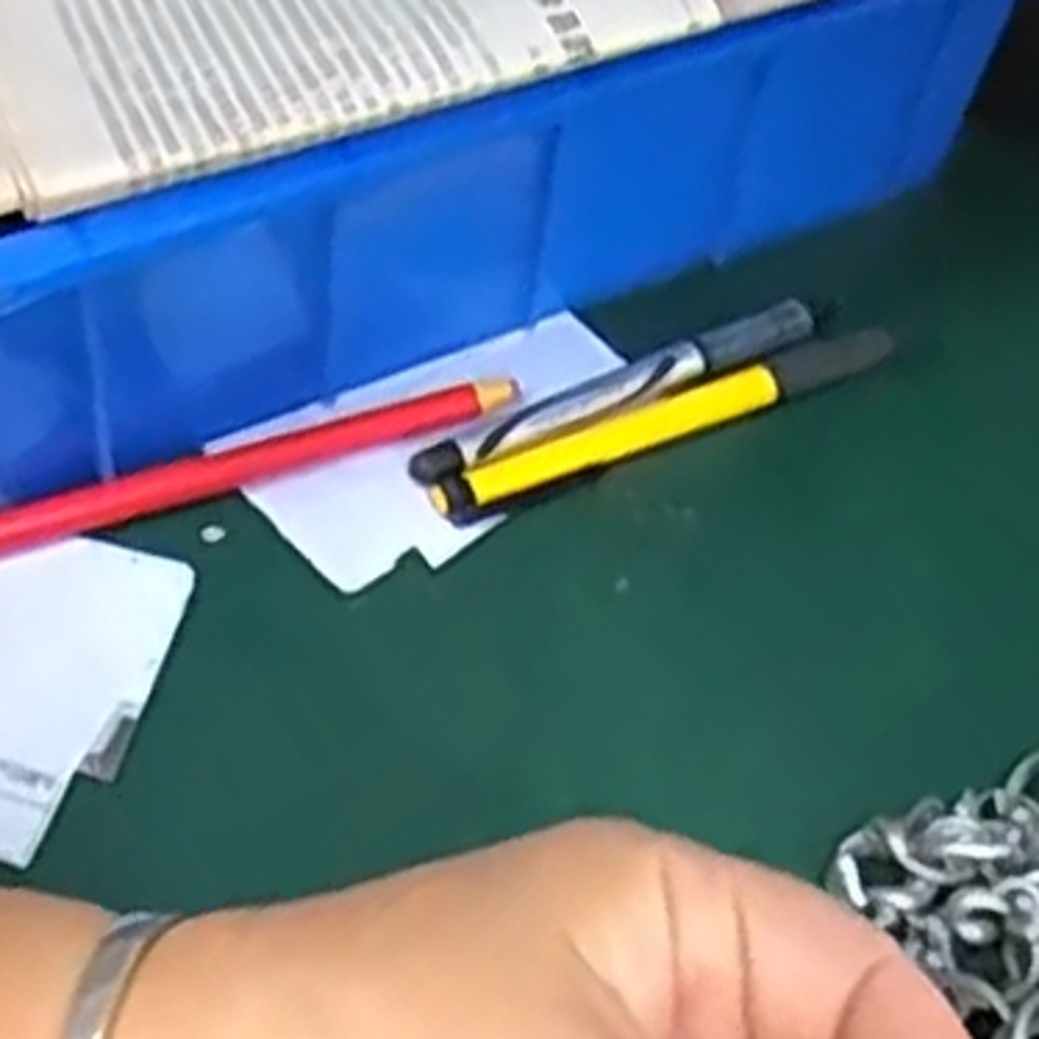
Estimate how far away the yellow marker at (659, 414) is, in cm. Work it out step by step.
Opposite edges: (433, 508), (891, 333)
Actual size across the view ≈ 11.5 cm
Size in pixels = √((891 − 433)² + (508 − 333)²) = 490 px
Focal length ≈ 1700 px
Distance = focal length × actual size ÷ size in pixels = 1700 × 11.5 ÷ 490 = 39.9 cm
